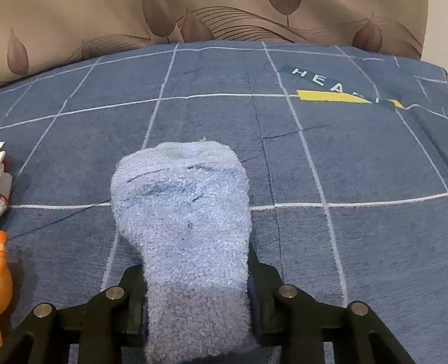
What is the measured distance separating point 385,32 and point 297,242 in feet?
1.28

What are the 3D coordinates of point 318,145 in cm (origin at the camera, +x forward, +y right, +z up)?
(17.5, 7.2, 2.7)

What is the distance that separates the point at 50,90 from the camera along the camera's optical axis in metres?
0.26

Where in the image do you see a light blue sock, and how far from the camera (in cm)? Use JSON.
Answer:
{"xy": [188, 232], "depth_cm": 9.4}

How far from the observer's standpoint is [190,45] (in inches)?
12.11

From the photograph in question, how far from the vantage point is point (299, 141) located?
178mm

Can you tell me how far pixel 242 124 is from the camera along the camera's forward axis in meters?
0.19

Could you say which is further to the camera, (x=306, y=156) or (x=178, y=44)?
(x=178, y=44)

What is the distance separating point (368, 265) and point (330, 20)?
35.2 cm

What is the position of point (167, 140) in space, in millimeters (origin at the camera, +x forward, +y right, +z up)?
(180, -43, 32)

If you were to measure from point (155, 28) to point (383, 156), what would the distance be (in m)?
0.33

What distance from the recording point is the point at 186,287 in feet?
0.25

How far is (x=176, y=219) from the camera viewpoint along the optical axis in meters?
0.10

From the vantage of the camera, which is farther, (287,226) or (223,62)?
(223,62)

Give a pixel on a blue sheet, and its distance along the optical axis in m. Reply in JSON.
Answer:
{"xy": [379, 252], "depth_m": 0.119}

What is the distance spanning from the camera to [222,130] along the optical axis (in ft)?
0.61

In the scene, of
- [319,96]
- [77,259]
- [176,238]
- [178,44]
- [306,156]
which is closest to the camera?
[176,238]

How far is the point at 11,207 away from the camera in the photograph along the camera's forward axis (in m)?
0.14

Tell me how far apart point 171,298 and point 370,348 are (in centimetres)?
6.6
